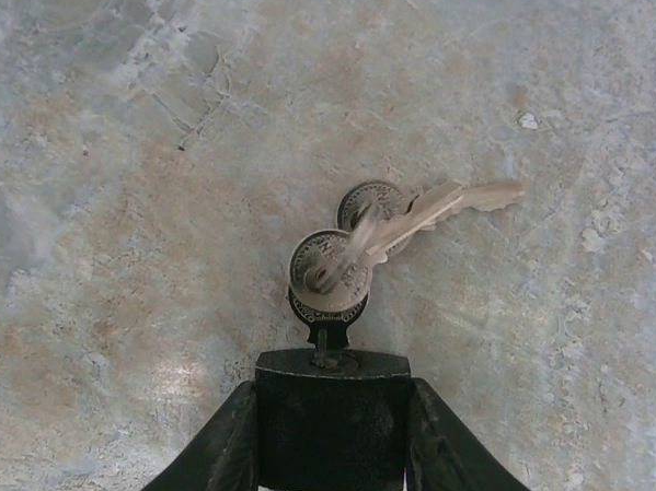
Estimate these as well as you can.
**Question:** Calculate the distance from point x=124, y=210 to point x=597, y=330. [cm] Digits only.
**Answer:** 10.7

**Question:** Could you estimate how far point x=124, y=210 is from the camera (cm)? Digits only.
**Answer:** 8.9

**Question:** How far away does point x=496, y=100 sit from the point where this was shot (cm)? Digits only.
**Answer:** 8.6

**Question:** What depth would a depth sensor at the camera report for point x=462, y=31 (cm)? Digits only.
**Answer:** 8.4

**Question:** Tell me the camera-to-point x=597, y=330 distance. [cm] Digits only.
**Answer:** 9.6

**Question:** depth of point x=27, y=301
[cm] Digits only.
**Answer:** 9.2

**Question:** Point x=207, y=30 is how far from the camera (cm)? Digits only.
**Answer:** 8.3

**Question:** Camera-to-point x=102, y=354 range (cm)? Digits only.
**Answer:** 9.4

